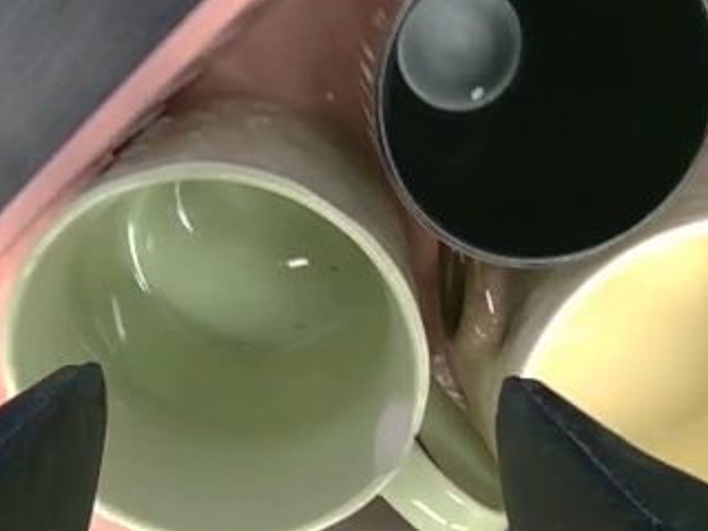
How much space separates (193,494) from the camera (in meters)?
0.219

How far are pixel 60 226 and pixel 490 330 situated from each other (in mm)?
91

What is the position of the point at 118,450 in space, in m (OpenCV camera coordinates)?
(-0.055, 0.043, 0.219)

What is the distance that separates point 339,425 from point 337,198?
65 millimetres

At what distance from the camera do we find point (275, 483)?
22.1 centimetres

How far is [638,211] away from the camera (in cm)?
19.2

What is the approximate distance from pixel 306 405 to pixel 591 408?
0.321ft

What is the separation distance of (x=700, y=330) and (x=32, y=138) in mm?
203

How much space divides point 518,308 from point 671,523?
120 mm

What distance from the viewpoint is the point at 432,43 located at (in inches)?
9.92

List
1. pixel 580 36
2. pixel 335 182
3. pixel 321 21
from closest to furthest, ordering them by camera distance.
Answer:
pixel 335 182, pixel 580 36, pixel 321 21

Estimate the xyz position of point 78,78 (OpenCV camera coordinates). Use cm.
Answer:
(-7.6, -5.2, 26.3)

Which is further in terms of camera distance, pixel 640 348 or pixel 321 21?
pixel 640 348

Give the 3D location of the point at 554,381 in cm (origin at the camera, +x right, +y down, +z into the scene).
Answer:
(6.0, 3.5, 29.2)

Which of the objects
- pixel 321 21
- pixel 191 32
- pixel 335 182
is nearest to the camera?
pixel 191 32

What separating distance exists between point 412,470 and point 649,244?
0.070m

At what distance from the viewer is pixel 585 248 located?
19.1 cm

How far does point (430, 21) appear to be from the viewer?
0.822 feet

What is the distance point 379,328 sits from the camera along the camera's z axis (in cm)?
24.3

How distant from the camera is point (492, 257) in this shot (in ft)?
0.621

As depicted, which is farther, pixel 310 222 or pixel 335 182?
pixel 310 222

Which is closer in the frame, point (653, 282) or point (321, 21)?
point (321, 21)

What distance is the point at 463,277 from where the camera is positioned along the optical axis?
207 millimetres
